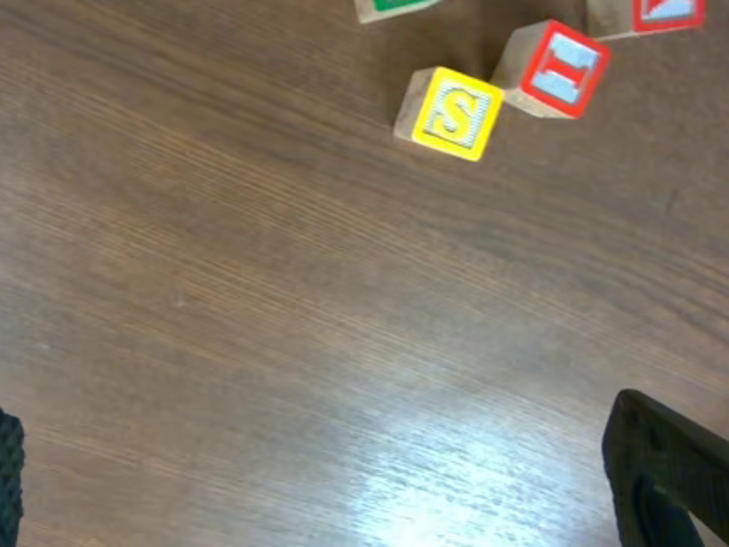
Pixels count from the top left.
I need to move sideways to line up with the cube at (451, 109), and the move is 6.2 cm to the right.
The forward distance from the fingertips along the tool axis to the cube at (451, 109) is 15.2 cm.
The gripper's vertical error to the cube at (451, 109), expressed in its own frame, is 2.1 cm up.
